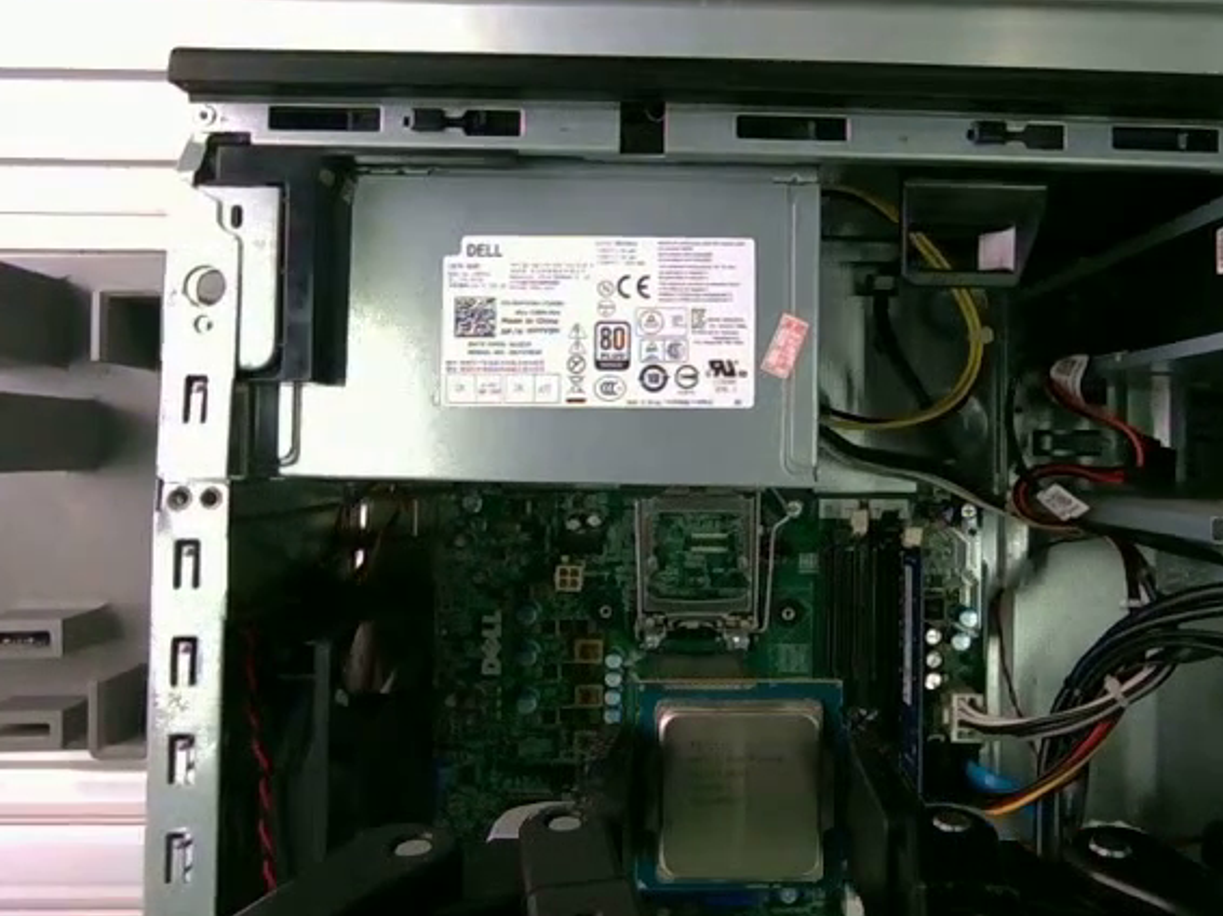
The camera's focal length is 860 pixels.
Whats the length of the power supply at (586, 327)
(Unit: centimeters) about 11.4 cm
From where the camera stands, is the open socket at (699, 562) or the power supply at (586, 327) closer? the power supply
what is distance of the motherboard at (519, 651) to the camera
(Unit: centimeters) about 34.4 cm
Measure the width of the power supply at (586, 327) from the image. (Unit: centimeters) about 7.8 cm
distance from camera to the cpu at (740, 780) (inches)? about 5.9 in
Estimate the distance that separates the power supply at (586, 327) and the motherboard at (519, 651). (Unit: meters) about 0.181 m
